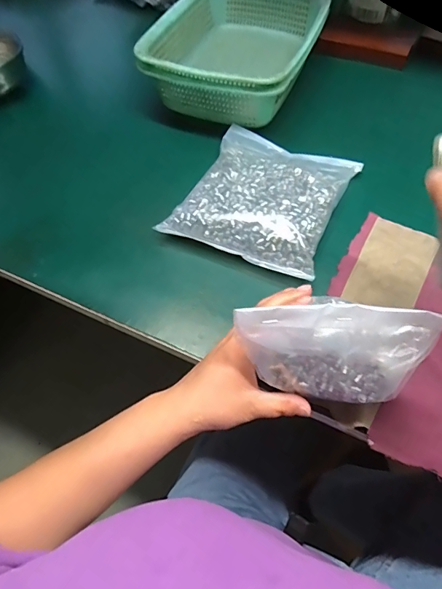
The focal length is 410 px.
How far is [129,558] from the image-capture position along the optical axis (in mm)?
242

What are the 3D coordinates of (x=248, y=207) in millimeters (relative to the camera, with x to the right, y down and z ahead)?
(31, -98, 455)

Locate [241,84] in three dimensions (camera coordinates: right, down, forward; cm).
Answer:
(2.6, -26.0, 50.3)

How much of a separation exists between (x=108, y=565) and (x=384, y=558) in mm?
419

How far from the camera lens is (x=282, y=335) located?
12.37 inches

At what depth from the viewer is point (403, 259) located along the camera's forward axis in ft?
1.497

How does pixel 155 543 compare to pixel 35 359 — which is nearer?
pixel 155 543

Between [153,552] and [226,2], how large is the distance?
2.502ft

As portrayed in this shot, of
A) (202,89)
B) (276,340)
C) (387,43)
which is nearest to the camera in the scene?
(276,340)

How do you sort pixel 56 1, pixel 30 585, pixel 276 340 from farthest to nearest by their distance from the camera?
pixel 56 1 > pixel 276 340 > pixel 30 585

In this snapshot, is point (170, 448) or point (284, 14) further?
point (284, 14)

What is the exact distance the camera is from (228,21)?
2.242 ft

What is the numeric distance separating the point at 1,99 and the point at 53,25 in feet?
1.288

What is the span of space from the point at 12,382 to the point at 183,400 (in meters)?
1.016

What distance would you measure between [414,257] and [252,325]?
0.846ft

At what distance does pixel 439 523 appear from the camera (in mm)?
504

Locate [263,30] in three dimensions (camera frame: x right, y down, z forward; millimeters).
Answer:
(69, -430, 659)

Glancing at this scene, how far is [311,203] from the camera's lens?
45.9 cm

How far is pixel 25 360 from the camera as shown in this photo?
1.175 metres

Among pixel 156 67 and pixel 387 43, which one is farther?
pixel 387 43

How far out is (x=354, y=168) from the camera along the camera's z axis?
0.515 m

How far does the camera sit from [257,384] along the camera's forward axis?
0.342m

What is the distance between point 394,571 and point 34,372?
1.039 m
